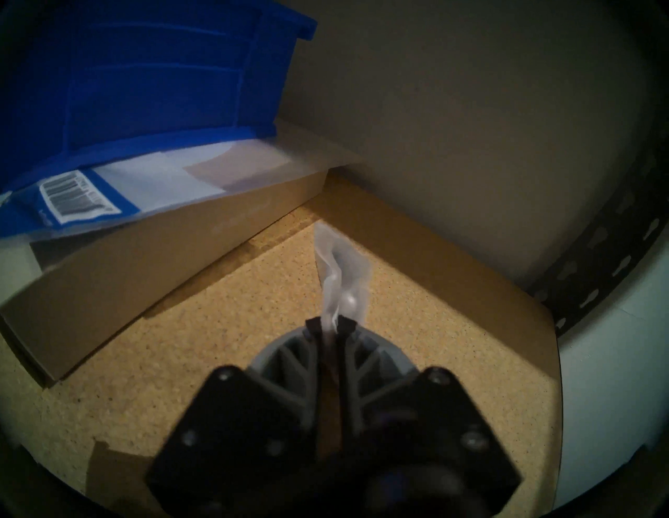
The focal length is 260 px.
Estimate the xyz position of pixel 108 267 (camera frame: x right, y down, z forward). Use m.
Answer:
(-0.073, 0.003, 0.072)

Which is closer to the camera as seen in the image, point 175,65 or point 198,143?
point 175,65

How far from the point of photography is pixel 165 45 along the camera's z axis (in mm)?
80

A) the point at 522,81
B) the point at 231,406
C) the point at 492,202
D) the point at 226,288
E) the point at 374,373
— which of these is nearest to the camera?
the point at 231,406

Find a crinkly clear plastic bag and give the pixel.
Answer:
(341, 275)

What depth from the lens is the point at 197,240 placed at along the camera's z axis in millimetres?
109

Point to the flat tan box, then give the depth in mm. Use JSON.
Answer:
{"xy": [163, 249], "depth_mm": 93}

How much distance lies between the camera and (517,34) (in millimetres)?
144

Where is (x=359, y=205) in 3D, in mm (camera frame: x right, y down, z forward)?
(25, -48, 232)

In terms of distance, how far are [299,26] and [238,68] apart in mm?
47

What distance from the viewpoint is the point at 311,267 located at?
153 mm

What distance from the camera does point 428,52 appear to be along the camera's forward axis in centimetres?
18.8

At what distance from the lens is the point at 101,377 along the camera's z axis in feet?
0.246

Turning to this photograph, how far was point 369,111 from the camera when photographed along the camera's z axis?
238mm

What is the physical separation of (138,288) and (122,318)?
1.4cm

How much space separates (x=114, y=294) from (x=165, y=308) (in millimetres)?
27

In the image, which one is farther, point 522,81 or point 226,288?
point 522,81

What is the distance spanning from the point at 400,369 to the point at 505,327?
13.4 centimetres

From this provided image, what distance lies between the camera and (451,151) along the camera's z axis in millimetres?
215
